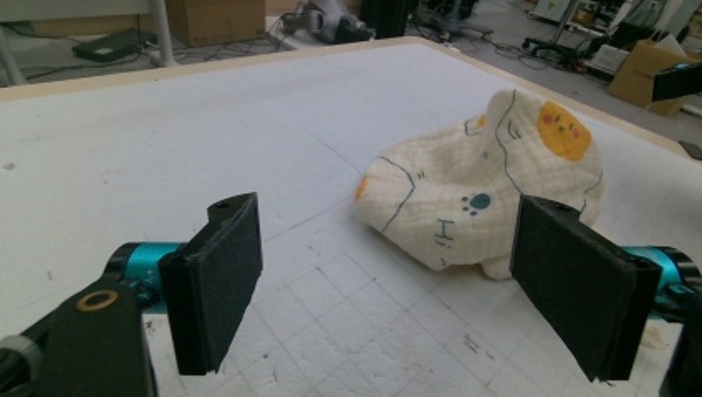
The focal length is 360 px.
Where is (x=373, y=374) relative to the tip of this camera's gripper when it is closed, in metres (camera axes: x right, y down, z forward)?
(0.000, 0.068, 0.040)

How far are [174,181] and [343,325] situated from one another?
0.472 feet

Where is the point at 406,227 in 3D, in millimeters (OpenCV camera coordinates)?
(29, 15, 193)

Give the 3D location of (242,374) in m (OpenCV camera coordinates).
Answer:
(-0.044, 0.072, 0.146)

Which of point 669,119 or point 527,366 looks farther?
point 669,119

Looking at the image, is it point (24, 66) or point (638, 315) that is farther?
point (24, 66)

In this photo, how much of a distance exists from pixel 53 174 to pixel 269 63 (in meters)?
0.25

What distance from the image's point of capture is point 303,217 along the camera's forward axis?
222mm

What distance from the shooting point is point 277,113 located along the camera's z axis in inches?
12.52

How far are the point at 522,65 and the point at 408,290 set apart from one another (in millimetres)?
3232

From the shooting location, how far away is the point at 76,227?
19.0 centimetres

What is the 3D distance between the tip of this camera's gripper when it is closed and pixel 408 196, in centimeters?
9.0

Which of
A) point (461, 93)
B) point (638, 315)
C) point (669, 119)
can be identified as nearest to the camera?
point (638, 315)

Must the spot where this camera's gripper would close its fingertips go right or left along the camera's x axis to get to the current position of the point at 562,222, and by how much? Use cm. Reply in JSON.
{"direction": "right", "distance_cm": 3.8}

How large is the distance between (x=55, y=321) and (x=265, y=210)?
0.17m

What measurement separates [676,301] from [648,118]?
311.1cm

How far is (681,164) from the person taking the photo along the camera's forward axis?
1.190 feet

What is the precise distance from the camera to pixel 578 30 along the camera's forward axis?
3.91m

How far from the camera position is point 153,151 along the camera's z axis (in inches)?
9.86

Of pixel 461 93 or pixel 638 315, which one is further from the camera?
pixel 461 93

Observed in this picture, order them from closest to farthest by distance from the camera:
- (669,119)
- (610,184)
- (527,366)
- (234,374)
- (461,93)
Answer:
(234,374) → (527,366) → (610,184) → (461,93) → (669,119)

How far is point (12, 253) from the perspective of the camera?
6.80 inches

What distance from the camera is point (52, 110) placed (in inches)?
10.74

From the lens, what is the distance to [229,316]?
78mm

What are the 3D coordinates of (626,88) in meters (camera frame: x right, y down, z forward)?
(2.010, -0.805, 2.601)

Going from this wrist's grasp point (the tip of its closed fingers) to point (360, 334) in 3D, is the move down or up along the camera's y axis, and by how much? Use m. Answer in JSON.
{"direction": "down", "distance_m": 0.056}

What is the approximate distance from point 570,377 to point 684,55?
322.6 cm
